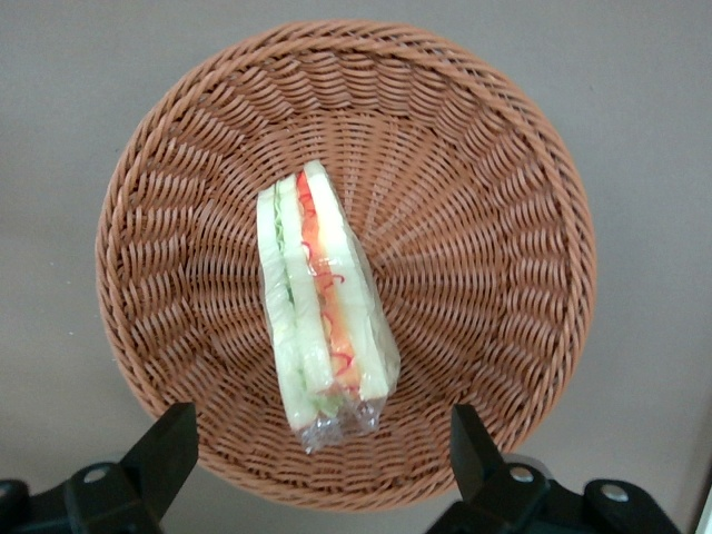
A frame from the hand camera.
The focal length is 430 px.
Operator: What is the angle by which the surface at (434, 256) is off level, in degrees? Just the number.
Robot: 4
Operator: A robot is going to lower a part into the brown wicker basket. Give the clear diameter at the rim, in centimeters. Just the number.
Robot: 27.2
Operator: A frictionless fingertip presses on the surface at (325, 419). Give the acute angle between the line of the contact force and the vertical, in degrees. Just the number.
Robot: 13
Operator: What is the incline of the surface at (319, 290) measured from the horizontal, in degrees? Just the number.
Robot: 45
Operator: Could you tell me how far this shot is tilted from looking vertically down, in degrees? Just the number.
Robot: 9
